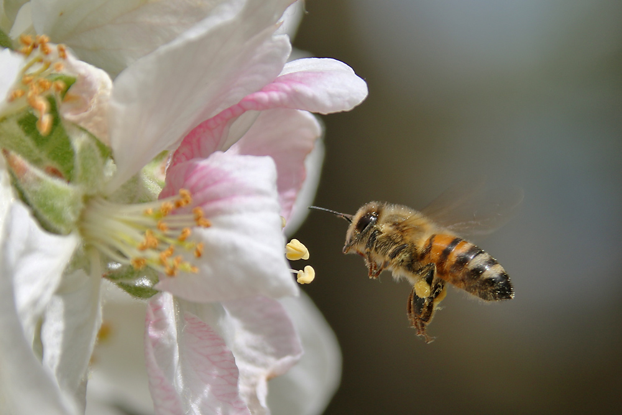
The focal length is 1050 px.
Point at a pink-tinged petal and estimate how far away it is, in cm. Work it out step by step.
Location: (280, 93)
Endpoints: (173, 155), (352, 71)
Size in the image = sqrt((352 - 173)^2 + (155 - 71)^2) = 198 px
Physical size ≈ 1.3 cm
Depth = focal length * physical size / size in the image = 1050 * 1.3 / 198 = 6.9 cm
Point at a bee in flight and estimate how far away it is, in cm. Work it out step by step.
Location: (432, 247)
Endpoints: (309, 206), (501, 266)
Size in the image = sqrt((501 - 309)^2 + (266 - 206)^2) = 201 px
Physical size ≈ 1.7 cm
Depth = focal length * physical size / size in the image = 1050 * 1.7 / 201 = 8.9 cm
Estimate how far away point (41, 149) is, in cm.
6.2
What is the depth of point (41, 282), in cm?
5.8
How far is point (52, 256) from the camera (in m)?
0.06
